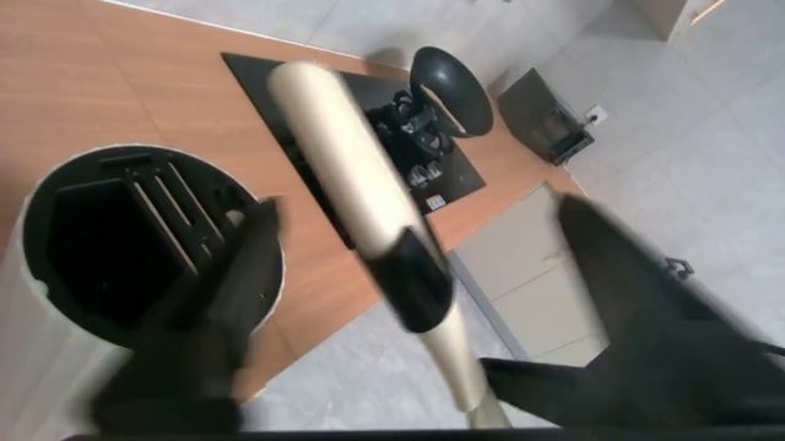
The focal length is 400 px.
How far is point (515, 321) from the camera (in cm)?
202.2
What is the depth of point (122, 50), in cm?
54.4
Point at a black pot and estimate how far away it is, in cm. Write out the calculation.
Pixel: (448, 91)
Opposite edges: (415, 57), (487, 133)
Apparent size = √((487 − 415)² + (133 − 57)²) = 105 px
True size ≈ 25.6 cm
Depth = focal length × true size ÷ apparent size = 400 × 25.6 ÷ 105 = 97.5 cm
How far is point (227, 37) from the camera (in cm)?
74.6
